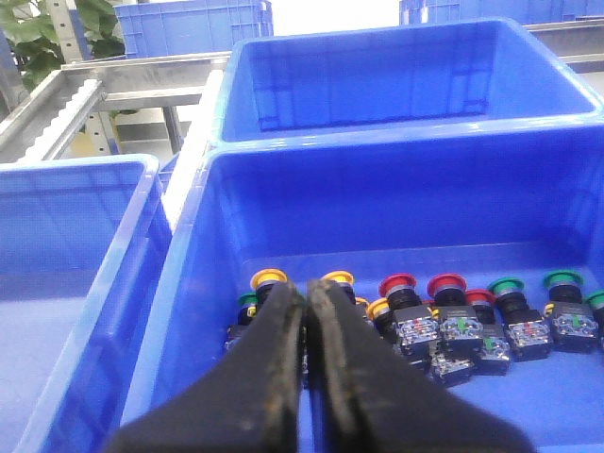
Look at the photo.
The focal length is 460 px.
Input: Judge whether pixel [303, 251] lies more than 100 cm away from the camera.
Output: No.
Input: Judge whether pixel [176, 427] lies more than 4 cm away from the camera.
Output: Yes.
Input: Judge whether pixel [577, 256] lies more than 100 cm away from the camera.
Output: No.
Input: Judge whether pixel [39, 410] lies more than 20 cm away from the camera.
Output: Yes.
Input: Judge whether pixel [366, 66] lies more than 100 cm away from the camera.
Output: No.
Input: Judge whether pixel [241, 308] lies more than 40 cm away from the camera.
Output: Yes.
